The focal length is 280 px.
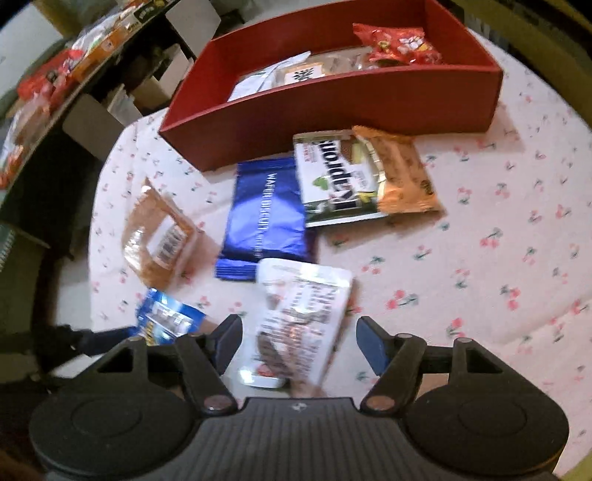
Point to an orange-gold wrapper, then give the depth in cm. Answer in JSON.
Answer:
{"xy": [399, 174], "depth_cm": 16.7}

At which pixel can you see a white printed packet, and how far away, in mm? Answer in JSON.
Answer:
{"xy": [299, 318], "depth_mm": 173}

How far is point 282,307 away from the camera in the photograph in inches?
6.99

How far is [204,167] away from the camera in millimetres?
254

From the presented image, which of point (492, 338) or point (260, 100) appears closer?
point (492, 338)

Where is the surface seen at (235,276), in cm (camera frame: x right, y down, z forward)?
(-4.7, 1.4, 20.1)

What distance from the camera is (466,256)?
15.7 centimetres

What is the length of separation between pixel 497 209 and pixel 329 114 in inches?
5.65

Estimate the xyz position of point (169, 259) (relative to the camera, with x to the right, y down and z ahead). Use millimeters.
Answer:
(-103, 2, 204)

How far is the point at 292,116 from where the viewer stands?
192 millimetres

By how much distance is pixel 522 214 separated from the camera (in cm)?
15.0

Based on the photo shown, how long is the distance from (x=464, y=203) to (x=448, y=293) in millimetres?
67

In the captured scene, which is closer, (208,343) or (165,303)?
(208,343)

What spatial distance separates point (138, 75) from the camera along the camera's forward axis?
0.643m

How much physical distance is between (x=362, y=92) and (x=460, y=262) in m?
0.133

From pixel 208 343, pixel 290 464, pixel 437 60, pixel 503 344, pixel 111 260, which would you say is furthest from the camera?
pixel 111 260

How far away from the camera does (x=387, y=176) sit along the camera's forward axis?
0.166m

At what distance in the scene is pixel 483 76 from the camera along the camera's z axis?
12.7cm

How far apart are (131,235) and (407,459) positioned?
0.881 feet
